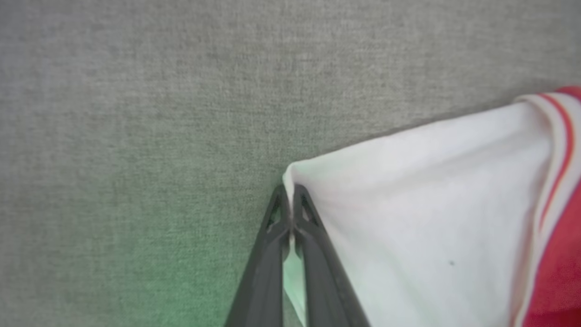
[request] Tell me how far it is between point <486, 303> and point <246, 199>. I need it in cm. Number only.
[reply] 12.8
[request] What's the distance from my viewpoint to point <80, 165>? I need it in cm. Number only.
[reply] 9.4
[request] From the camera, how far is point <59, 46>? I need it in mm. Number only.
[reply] 90
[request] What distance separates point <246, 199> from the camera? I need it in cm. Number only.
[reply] 9.9
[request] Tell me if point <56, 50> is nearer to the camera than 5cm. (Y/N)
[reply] N
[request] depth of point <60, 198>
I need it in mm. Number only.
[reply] 94
